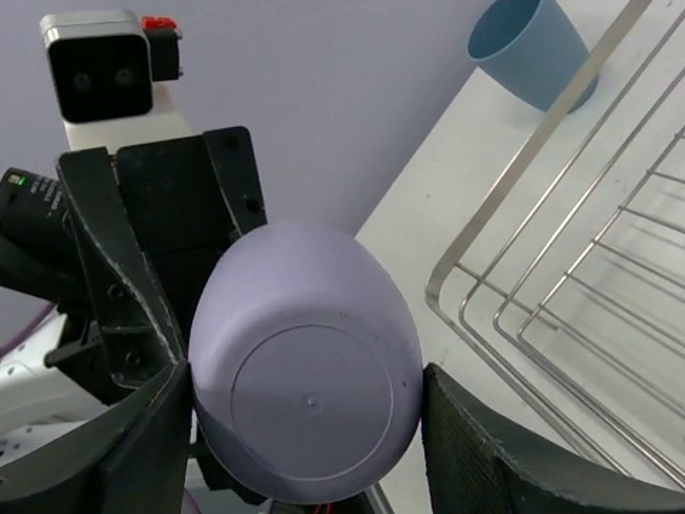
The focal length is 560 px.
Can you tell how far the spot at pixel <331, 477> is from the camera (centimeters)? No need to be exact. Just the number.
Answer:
13
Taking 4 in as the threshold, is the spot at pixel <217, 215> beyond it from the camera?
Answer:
Yes
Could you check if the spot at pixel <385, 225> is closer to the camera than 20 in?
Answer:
No
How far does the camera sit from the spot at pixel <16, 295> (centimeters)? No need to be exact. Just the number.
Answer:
66
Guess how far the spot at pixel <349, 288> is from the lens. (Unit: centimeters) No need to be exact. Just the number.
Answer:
12
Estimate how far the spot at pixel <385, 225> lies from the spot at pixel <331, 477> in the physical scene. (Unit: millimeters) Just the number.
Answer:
566
